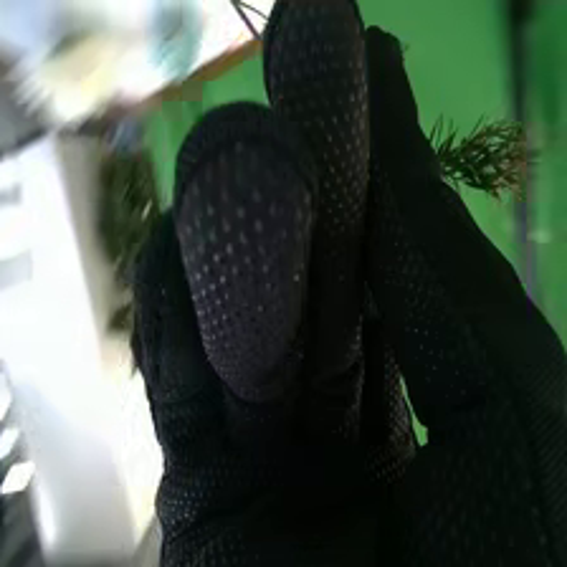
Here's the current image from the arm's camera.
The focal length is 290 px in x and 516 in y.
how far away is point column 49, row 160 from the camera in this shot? 2.50 meters
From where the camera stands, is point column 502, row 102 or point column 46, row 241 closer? Point column 502, row 102
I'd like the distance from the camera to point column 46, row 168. 2.51 meters
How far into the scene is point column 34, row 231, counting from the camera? 2.56 meters
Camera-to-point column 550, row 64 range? 0.98 meters
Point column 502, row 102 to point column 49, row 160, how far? 3.24 meters
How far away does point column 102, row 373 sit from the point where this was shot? 2.67 meters
